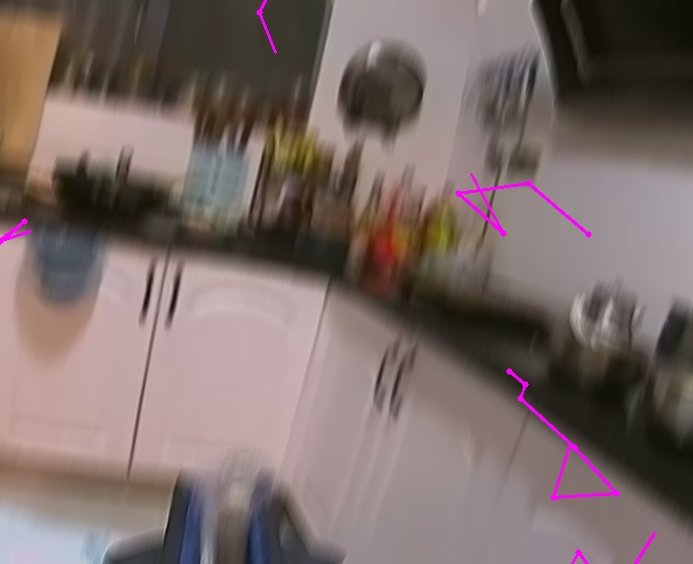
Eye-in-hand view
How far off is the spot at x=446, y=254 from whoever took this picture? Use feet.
The z-distance from the camera to the spot at x=446, y=254 is 6.0 feet.
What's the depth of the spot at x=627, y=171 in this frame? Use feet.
From the lens, the spot at x=627, y=171 is about 4.8 feet away.
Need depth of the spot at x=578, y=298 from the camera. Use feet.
From where the picture was taken, the spot at x=578, y=298 is about 5.0 feet away.
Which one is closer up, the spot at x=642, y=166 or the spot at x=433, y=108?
Looking at the spot at x=642, y=166 and the spot at x=433, y=108, what sits nearer the lens is the spot at x=642, y=166.
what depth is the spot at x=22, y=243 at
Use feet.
The camera sees the spot at x=22, y=243 at a depth of 4.3 feet.
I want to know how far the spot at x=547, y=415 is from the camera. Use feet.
From where the picture was taken, the spot at x=547, y=415 is about 2.6 feet away.
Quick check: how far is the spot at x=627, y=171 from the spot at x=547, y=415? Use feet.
The distance separating the spot at x=627, y=171 and the spot at x=547, y=415 is roughly 3.0 feet.
